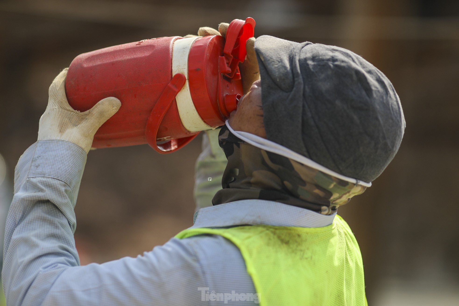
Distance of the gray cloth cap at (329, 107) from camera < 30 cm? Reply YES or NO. NO
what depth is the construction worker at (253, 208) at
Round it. 77 cm
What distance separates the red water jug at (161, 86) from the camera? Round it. 85 cm
